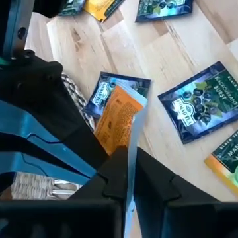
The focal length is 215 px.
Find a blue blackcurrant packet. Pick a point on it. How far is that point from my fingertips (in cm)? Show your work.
Where the fingertips would meet: pixel (132, 158), depth: about 11.0 cm
Blue blackcurrant packet: pixel (209, 102), depth: about 21.9 cm
Forward = object depth - fingertip depth = 21.9 - 11.0 = 10.9 cm
Right of the fingertips: about 9.0 cm
Down from the fingertips: about -3.8 cm
Distance = sqrt(forward^2 + right^2 + down^2) = sqrt(10.9^2 + 9.0^2 + (-3.8)^2) = 14.6 cm
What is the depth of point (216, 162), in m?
0.202
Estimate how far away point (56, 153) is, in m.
0.115
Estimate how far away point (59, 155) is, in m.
0.115
